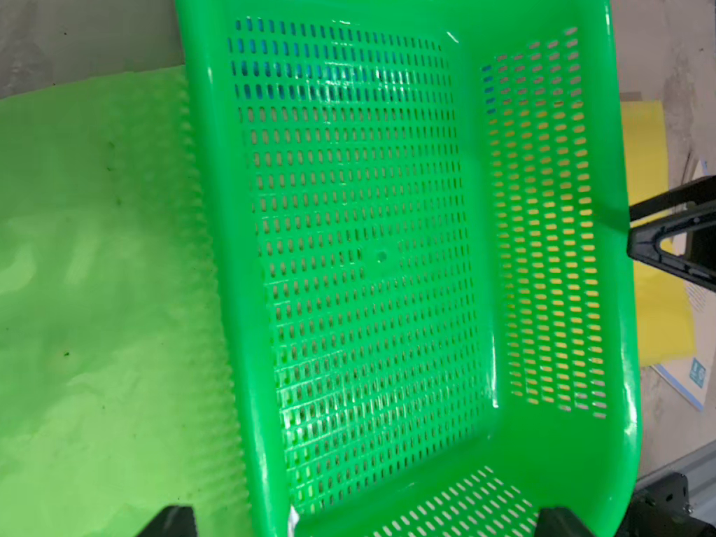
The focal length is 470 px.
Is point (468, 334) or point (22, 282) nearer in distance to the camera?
point (22, 282)

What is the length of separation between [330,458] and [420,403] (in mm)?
74

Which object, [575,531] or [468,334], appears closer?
[575,531]

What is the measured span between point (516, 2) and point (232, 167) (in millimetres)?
244

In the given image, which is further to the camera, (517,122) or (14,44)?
(517,122)

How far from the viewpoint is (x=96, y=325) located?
0.222 metres

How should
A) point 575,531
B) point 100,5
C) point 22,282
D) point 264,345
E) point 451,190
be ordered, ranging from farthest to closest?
point 451,190 → point 100,5 → point 22,282 → point 264,345 → point 575,531

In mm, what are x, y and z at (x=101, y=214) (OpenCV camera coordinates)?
(-118, -24, 224)

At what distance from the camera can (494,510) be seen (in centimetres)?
30.6

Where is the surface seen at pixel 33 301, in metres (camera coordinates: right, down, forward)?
(-0.141, 0.013, 0.212)

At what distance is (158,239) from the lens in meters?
0.236

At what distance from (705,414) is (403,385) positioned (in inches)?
18.72

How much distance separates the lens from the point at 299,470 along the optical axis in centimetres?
28.3

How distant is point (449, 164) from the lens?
34.4 cm

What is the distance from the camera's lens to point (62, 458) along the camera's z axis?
0.712 feet

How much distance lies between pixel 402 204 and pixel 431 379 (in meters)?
0.119

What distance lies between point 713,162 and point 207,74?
0.660 meters

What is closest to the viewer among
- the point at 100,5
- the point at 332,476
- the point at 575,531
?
the point at 575,531

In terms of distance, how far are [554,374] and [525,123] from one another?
0.560 ft

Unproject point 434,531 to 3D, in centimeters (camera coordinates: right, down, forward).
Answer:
(4.8, 15.4, 29.4)

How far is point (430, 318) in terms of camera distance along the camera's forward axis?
0.335 meters

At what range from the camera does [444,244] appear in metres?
0.342

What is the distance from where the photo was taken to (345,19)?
0.301 meters
